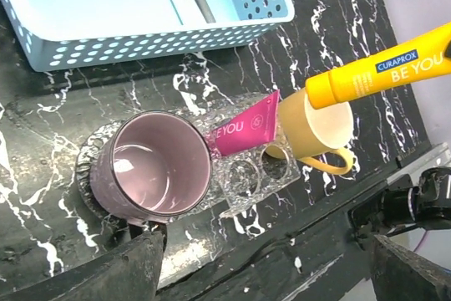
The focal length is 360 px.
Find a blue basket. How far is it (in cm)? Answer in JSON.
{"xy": [105, 34], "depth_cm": 28.9}
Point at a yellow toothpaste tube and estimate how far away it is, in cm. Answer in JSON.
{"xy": [412, 62], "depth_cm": 28.0}
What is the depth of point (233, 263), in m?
0.438
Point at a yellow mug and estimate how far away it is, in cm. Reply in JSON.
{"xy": [316, 129], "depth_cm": 40.0}
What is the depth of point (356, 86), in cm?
29.8
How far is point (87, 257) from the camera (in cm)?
33.3
